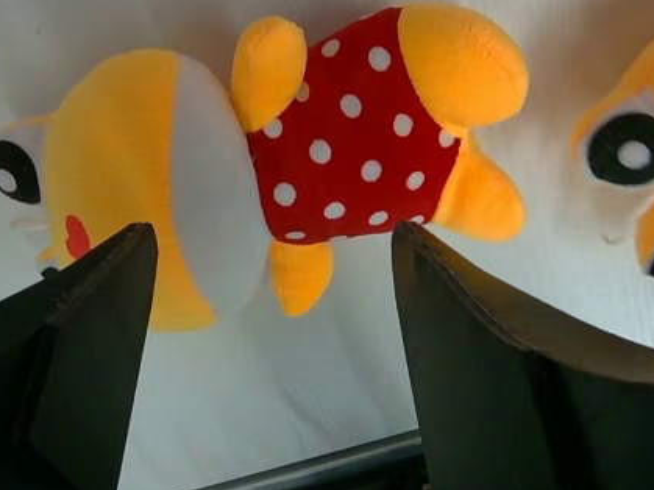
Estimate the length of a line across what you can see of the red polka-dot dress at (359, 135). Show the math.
Real size ≈ 6.3 cm
Edge pixels: (258, 180), (424, 107)
Apparent size = √((424 − 258)² + (180 − 107)²) = 181 px
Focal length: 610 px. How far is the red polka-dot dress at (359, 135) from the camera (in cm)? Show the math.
Distance from the camera = focal length × real size / apparent size = 610 × 6.3 / 181 = 21.2 cm
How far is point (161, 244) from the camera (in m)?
0.20
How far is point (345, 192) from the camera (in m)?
0.22
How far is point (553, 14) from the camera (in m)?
0.26
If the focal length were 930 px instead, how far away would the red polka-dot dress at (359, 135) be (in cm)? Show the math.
Distance from the camera = focal length × real size / apparent size = 930 × 6.3 / 181 = 32.4 cm
